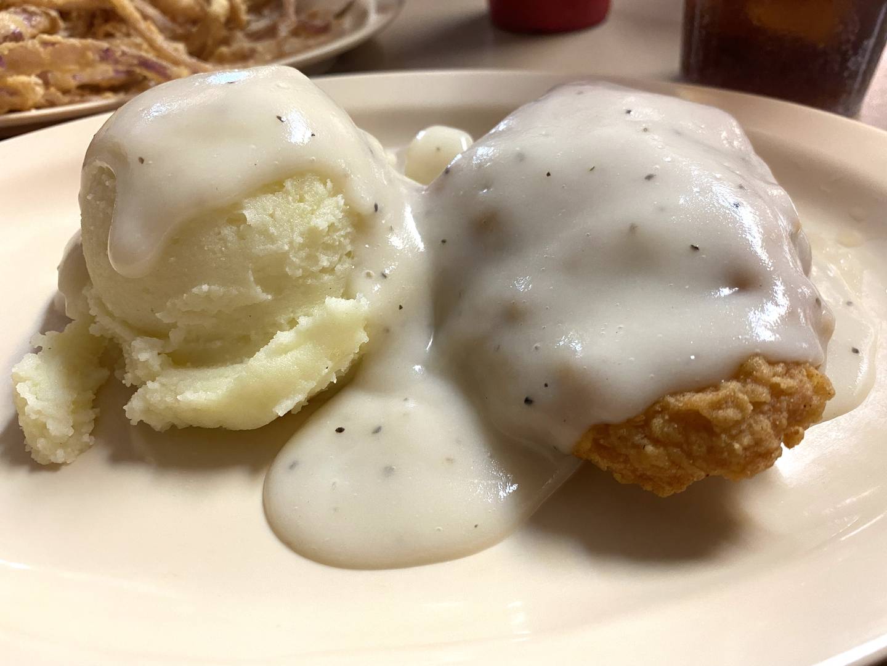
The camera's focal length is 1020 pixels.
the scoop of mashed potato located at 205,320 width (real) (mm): 66
